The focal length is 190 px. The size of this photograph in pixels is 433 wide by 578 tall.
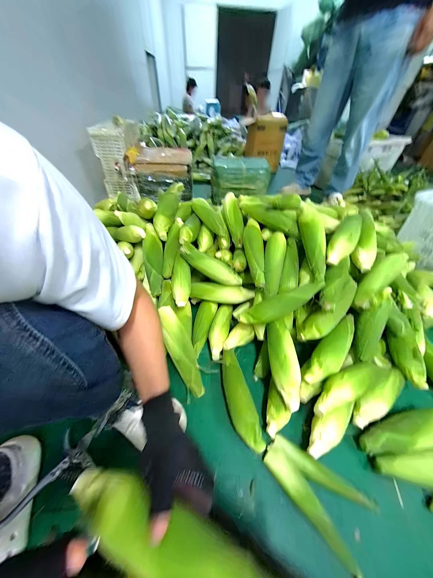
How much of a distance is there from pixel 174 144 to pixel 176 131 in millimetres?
250

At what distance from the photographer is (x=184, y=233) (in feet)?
2.036

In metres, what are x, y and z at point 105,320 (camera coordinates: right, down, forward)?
(-0.135, 0.038, 0.232)

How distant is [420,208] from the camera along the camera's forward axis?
2.917ft

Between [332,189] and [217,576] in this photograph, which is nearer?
[217,576]

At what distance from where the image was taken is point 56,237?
14.2 centimetres

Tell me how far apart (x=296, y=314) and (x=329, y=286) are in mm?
128

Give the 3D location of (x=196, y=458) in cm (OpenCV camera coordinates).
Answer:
(-2.7, 23.4, 26.3)

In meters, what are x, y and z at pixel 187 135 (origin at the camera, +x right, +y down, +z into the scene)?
(-0.294, -1.551, 1.930)

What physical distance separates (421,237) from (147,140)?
7.179 feet

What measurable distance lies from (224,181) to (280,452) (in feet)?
4.790

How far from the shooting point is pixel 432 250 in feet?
2.888

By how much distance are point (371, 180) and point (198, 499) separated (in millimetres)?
2255

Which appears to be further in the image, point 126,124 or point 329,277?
point 126,124

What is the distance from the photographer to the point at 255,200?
672 mm

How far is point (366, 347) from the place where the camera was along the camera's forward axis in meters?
0.538

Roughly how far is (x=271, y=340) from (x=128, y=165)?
1.171m

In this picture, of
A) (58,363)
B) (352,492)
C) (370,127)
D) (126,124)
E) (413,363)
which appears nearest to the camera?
(58,363)

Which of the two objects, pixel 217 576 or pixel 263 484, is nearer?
pixel 217 576

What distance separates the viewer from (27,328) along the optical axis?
0.159 metres

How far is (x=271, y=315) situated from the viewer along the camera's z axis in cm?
53.6

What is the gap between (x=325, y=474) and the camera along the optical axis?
411 millimetres

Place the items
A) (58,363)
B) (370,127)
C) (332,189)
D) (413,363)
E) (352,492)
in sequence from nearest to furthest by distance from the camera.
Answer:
(58,363) → (352,492) → (413,363) → (370,127) → (332,189)
